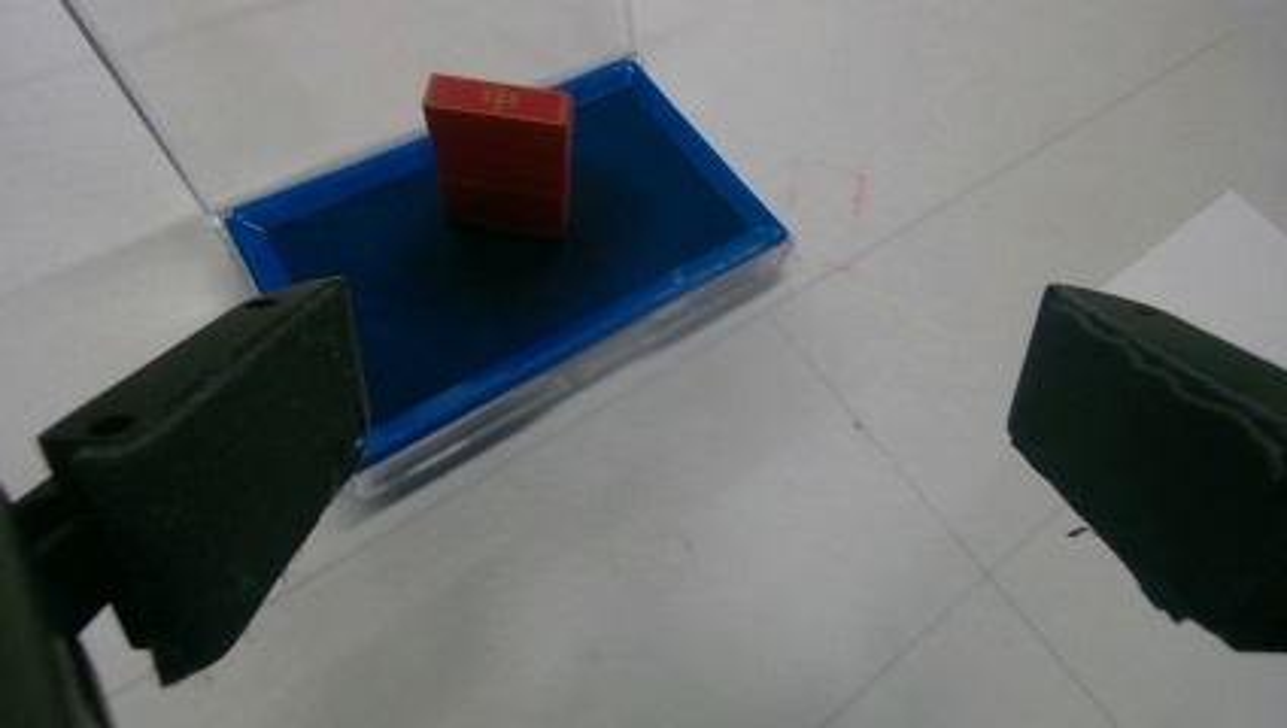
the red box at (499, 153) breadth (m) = 0.032
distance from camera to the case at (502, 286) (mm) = 175
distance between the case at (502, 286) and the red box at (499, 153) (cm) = 3.5
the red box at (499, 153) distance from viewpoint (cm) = 15.5
